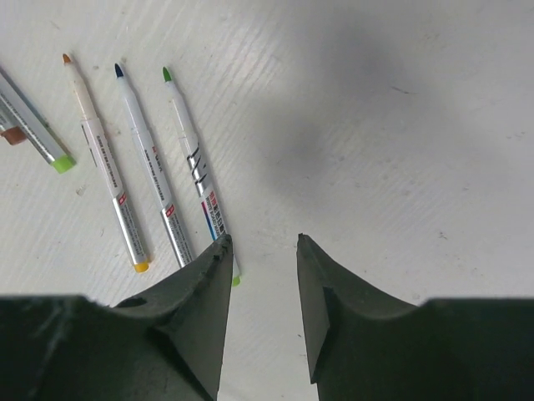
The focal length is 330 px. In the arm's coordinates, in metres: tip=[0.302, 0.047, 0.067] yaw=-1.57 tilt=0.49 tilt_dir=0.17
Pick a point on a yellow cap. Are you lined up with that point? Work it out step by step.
Yellow cap: at (142, 267)
Going straight down, the gripper lands at: (272, 201)
Offset right in the picture: about -0.085 m
Offset up in the picture: about -0.047 m
Picture right, in the arm's axes = (cos(yaw), sin(yaw)) = (cos(-1.57), sin(-1.57)) = (0.001, -1.000)
Picture up, in the arm's axes = (-sin(yaw), cos(yaw)) = (1.000, 0.001)
Move = offset right * picture right + offset up * picture up = -0.085 * (0.001, -1.000) + (-0.047) * (1.000, 0.001) = (-0.047, 0.085) m
Target = tip + move = (0.302, 0.047) + (-0.047, 0.085) = (0.255, 0.132) m
Distance to move = sqrt((-0.047)^2 + 0.085^2) = 0.097 m
Lined up (within 0.02 m)? 0.097 >= 0.02, so no
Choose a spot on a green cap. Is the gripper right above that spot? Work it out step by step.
Green cap: at (65, 162)
Going straight down, the gripper lands at: (272, 201)
Offset right in the picture: about -0.123 m
Offset up in the picture: about 0.022 m
Picture right, in the arm's axes = (cos(yaw), sin(yaw)) = (cos(-1.57), sin(-1.57)) = (0.001, -1.000)
Picture up, in the arm's axes = (-sin(yaw), cos(yaw)) = (1.000, 0.001)
Move = offset right * picture right + offset up * picture up = -0.123 * (0.001, -1.000) + 0.022 * (1.000, 0.001) = (0.022, 0.123) m
Target = tip + move = (0.302, 0.047) + (0.022, 0.123) = (0.324, 0.170) m
Distance to move = sqrt(0.022^2 + 0.123^2) = 0.125 m
Lined up (within 0.02 m)? 0.125 >= 0.02, so no
